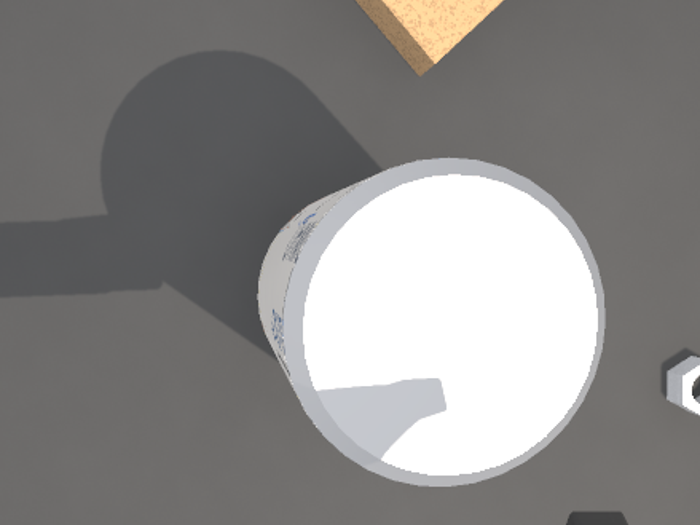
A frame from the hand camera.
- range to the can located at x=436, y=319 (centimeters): 16
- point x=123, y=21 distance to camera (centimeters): 25
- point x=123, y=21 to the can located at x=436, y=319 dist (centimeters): 16
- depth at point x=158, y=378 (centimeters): 26
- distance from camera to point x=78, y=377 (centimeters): 25
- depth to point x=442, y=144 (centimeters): 27
